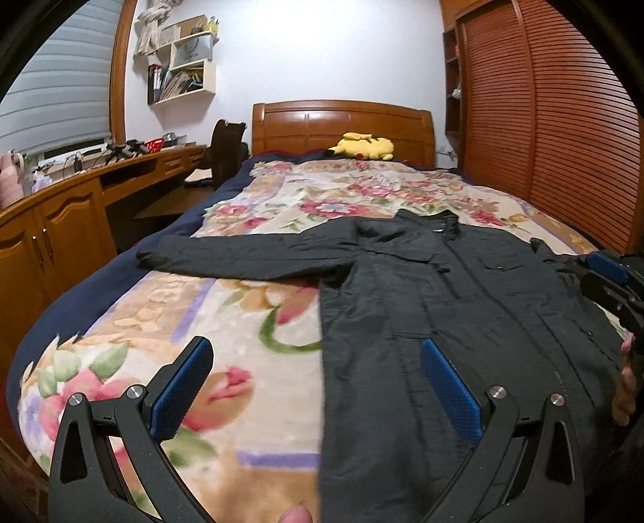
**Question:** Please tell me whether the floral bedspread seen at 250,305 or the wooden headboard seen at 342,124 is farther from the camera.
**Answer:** wooden headboard

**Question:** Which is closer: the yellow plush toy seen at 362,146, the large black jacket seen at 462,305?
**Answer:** large black jacket

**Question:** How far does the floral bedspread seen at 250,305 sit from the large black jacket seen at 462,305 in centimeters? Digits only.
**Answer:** 26.9

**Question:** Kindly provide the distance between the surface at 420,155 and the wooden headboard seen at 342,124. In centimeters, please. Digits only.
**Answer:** 61.0

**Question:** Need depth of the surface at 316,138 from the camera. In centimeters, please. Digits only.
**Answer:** 154.0

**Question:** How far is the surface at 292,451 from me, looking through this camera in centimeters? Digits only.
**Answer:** 14.0

